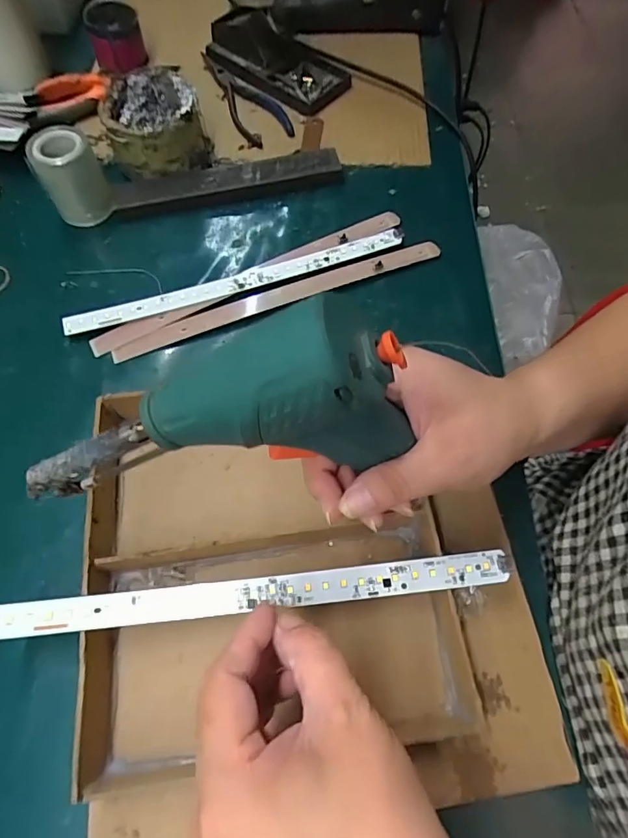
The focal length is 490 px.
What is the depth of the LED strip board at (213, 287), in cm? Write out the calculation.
Edge pixels: (63, 331), (403, 238)
Actual size ≈ 28.9 cm
Size in the image = sqrt((403 - 63)^2 + (331 - 238)^2) = 352 px
Distance = focal length * actual size / size in the image = 490 * 28.9 / 352 = 40.2 cm
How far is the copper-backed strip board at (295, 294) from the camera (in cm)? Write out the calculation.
Edge pixels: (111, 354), (436, 247)
Actual size ≈ 28.0 cm
Size in the image = sqrt((436 - 111)^2 + (354 - 247)^2) = 342 px
Distance = focal length * actual size / size in the image = 490 * 28.0 / 342 = 40.1 cm
